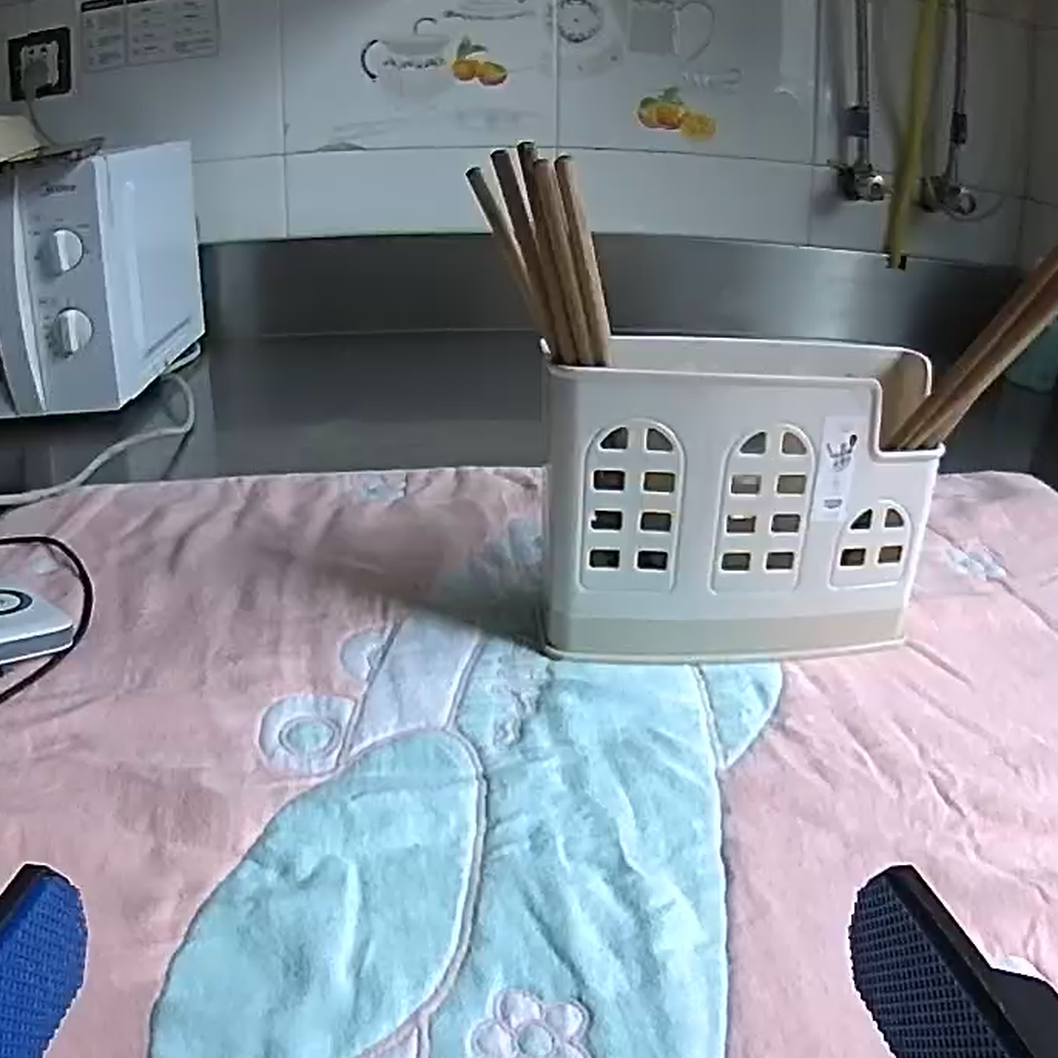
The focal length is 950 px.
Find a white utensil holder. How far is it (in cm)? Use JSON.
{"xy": [730, 509], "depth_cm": 41.9}
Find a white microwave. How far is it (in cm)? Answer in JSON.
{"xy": [43, 287], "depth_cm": 76.7}
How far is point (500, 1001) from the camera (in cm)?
28.6
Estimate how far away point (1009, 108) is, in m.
0.997
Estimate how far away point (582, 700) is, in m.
0.425
